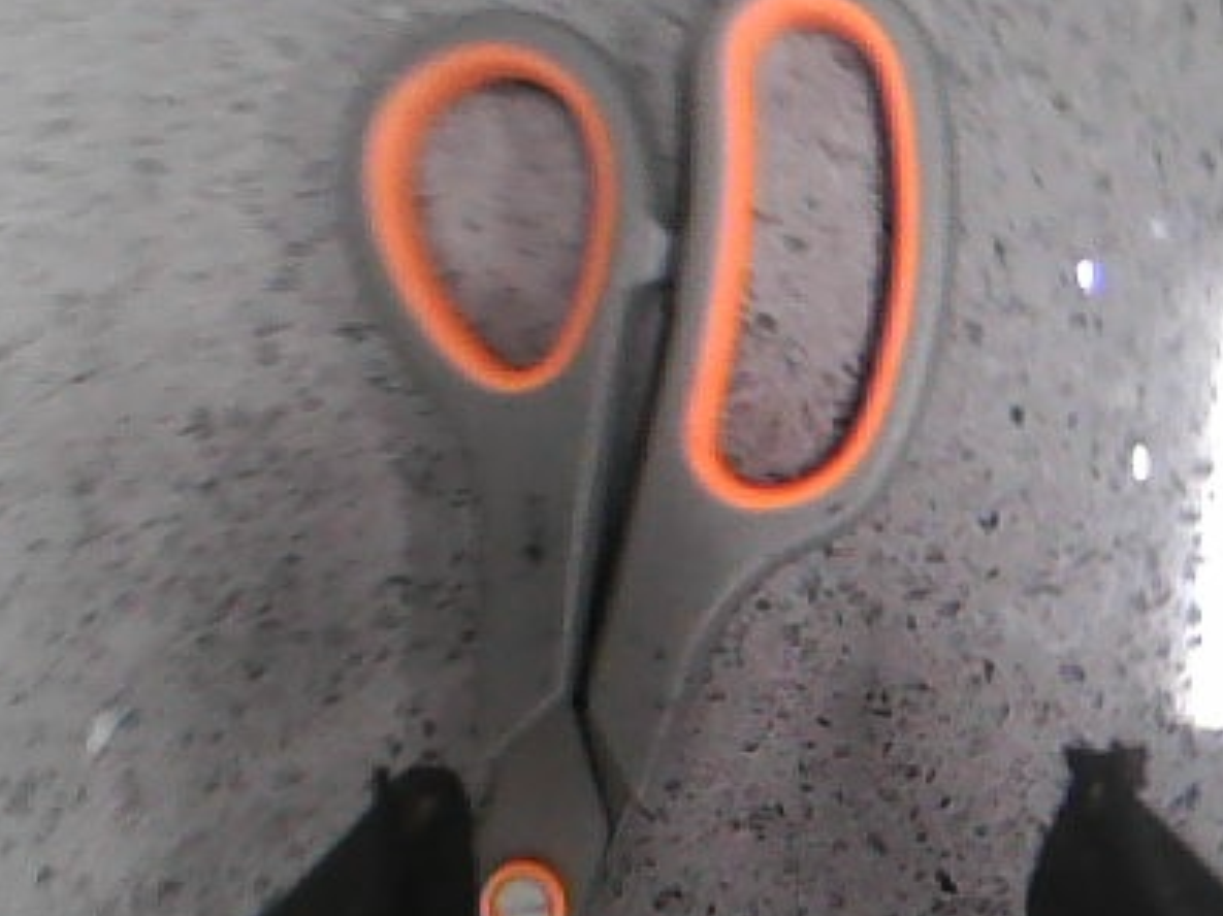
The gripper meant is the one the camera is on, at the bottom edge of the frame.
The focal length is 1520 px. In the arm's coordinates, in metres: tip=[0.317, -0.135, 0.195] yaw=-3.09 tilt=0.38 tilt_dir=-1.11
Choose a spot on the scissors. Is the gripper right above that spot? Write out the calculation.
Scissors: pixel (623, 533)
Going straight down, the gripper lands at: (836, 704)
Offset right in the picture ~ -0.027 m
Offset up in the picture ~ 0.021 m
Picture right, in the arm's axes = (cos(yaw), sin(yaw)) = (cos(-3.09), sin(-3.09)) = (-0.999, -0.052)
Picture up, in the arm's axes = (-sin(yaw), cos(yaw)) = (0.052, -0.999)
Move = offset right * picture right + offset up * picture up = -0.027 * (-0.999, -0.052) + 0.021 * (0.052, -0.999) = (0.028, -0.020) m
New position = tip + move = (0.317, -0.135) + (0.028, -0.020) = (0.345, -0.155) m
Length of the move = sqrt(0.028**2 + (-0.020)**2) = 0.034 m
Lined up (within 0.02 m)? 0.034 >= 0.02, so no
